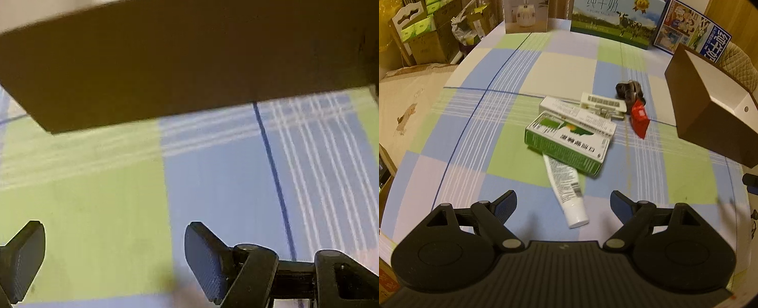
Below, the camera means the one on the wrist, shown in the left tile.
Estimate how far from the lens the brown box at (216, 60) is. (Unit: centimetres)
23.9cm
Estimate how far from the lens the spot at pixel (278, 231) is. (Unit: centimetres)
23.5cm
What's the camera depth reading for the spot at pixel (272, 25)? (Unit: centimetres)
21.2cm
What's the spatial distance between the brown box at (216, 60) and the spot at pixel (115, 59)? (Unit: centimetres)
6.5cm
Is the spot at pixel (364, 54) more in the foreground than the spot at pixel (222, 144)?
yes
